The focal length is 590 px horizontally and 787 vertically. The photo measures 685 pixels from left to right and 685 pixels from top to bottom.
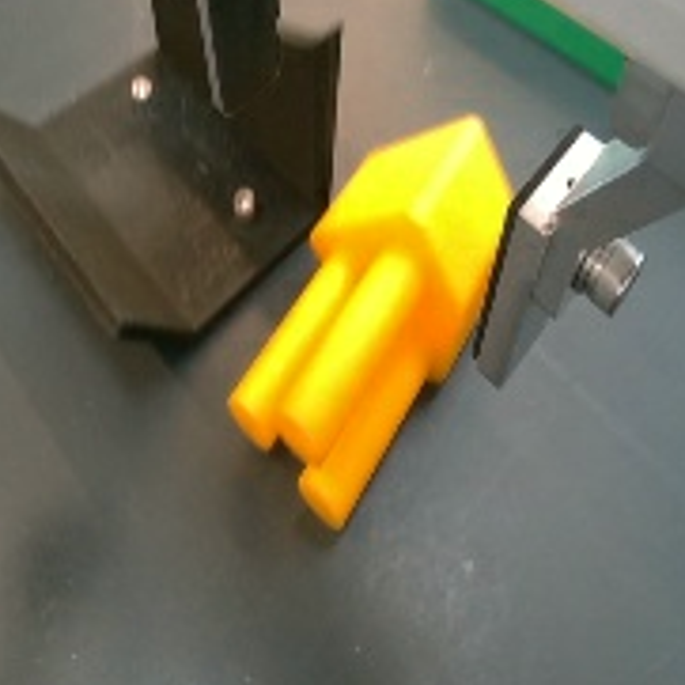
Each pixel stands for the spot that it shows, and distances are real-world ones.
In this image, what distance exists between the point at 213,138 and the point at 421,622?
0.596ft

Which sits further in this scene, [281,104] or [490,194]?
[281,104]

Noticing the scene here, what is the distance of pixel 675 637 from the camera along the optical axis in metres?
0.201

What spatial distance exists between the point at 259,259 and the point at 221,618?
0.107m

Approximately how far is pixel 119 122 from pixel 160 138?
0.072 feet

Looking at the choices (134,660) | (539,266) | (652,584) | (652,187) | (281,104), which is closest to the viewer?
(652,187)

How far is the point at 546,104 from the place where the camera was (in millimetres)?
314

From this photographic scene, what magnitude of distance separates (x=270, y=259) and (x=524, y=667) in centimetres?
14.7

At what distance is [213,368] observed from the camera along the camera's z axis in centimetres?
23.0

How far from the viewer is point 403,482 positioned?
0.217 metres

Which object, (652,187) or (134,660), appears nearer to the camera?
(652,187)

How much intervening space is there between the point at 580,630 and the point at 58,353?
0.667ft

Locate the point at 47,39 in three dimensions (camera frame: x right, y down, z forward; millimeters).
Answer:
(-156, -120, 303)

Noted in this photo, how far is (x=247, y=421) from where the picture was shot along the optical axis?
0.654ft

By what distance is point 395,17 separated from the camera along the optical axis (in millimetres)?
336

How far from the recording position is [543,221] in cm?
10.9

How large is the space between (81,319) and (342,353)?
0.391ft

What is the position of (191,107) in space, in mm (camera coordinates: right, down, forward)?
(-73, -85, 280)

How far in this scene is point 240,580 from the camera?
197 millimetres

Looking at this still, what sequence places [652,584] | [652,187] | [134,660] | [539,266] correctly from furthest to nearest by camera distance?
1. [652,584]
2. [134,660]
3. [539,266]
4. [652,187]

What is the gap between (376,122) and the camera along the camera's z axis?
0.973 feet

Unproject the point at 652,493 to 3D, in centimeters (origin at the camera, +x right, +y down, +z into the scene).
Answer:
(11.6, 4.2, 22.3)
